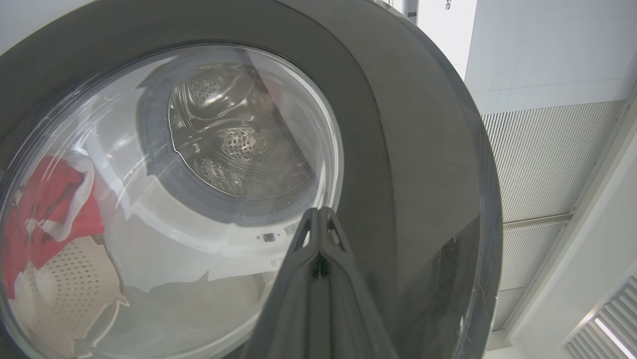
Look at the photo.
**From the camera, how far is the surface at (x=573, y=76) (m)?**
roughly 1.248 m

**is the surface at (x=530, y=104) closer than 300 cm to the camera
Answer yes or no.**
yes

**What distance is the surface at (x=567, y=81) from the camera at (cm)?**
roughly 126.4 cm

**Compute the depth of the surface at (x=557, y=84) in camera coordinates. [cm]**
roughly 126.7 cm

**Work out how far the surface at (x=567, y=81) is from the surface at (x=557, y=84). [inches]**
roughly 2.4 in

